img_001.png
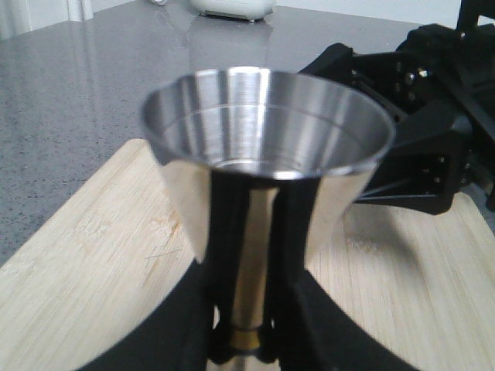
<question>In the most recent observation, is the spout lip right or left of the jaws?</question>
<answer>left</answer>
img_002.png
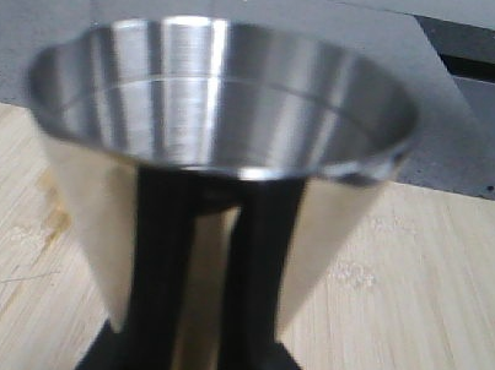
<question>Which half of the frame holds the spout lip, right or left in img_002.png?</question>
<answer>left</answer>
